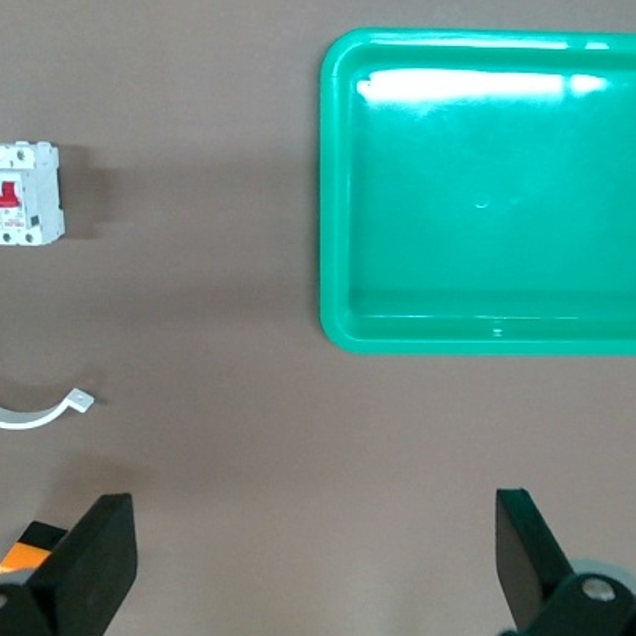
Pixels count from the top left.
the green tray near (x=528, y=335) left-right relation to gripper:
right
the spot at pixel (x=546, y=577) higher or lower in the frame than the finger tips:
lower
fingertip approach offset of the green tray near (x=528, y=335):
0.371 m
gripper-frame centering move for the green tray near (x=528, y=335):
0.166 m to the right / 0.033 m down
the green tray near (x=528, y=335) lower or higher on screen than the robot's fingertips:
higher
